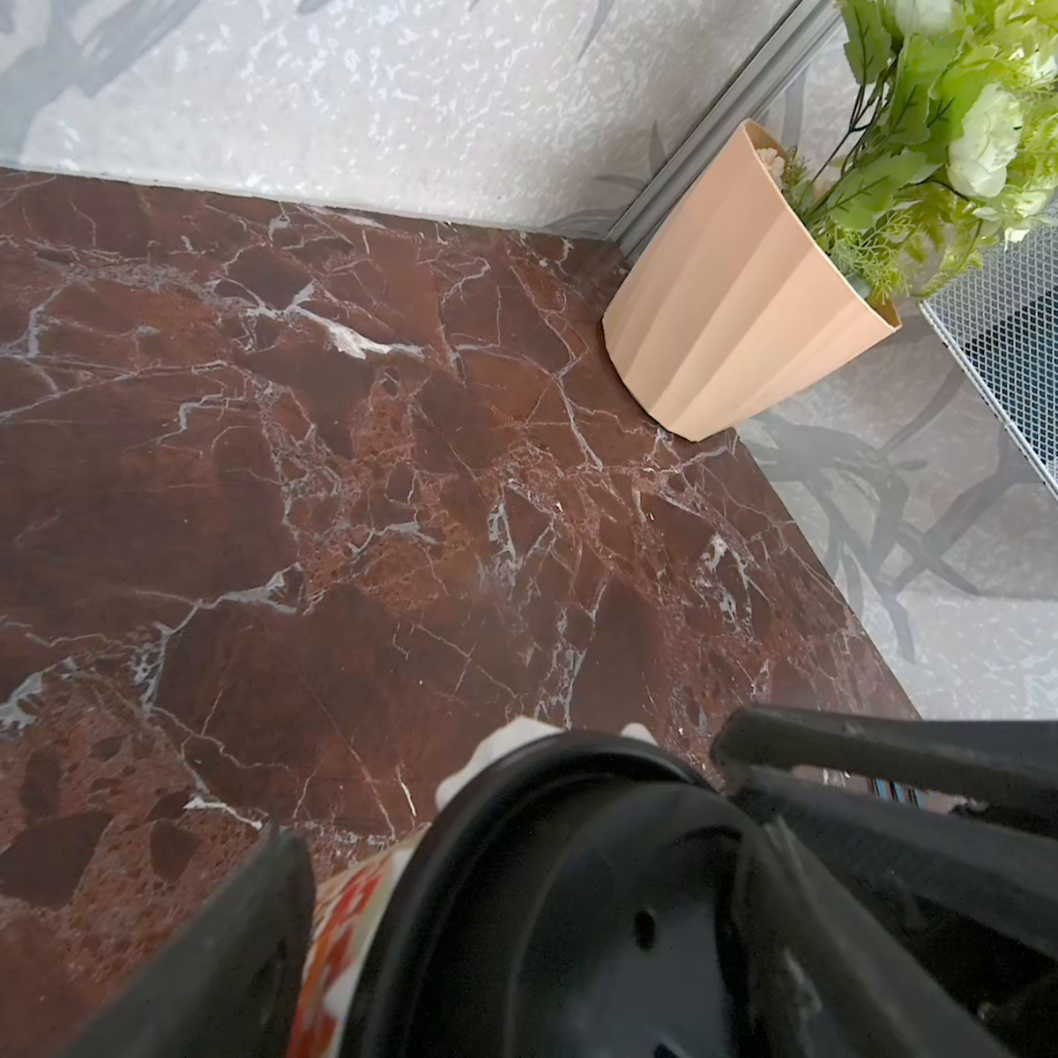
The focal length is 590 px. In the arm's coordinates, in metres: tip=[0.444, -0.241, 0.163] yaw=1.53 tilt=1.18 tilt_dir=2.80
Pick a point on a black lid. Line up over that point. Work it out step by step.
Black lid: at (597, 881)
Where the gripper would land: (525, 862)
Offset right in the picture ≈ -0.003 m
Offset up in the picture ≈ -0.004 m
Picture right, in the arm's axes = (cos(yaw), sin(yaw)) = (cos(1.53), sin(1.53)) = (0.041, 0.999)
Picture up, in the arm's axes = (-sin(yaw), cos(yaw)) = (-0.999, 0.041)
Move = offset right · picture right + offset up · picture up = -0.003 · (0.041, 0.999) + (-0.004) · (-0.999, 0.041) = (0.004, -0.003) m
Target = tip + move = (0.444, -0.241) + (0.004, -0.003) = (0.448, -0.244) m
Length of the move = √(0.004² + (-0.003)²) = 0.005 m
Already lined up (within 0.02 m)? 0.005 < 0.02, so yes
